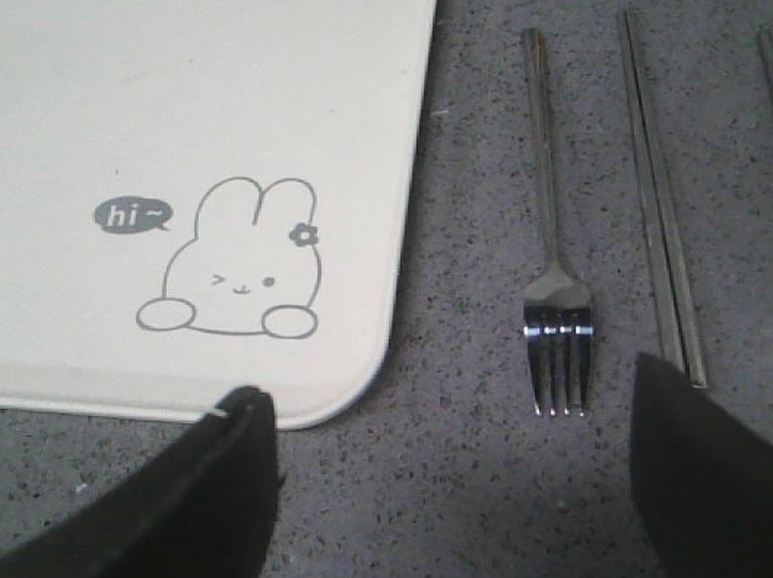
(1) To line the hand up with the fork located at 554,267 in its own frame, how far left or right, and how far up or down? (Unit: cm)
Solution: You'd move 3.7 cm right and 3.5 cm down.
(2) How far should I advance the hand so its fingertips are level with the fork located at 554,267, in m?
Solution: 0.151 m more.
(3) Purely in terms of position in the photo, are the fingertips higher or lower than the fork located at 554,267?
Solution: In the photo, the fingertips appear lower than the fork located at 554,267.
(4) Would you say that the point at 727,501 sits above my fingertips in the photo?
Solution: No.
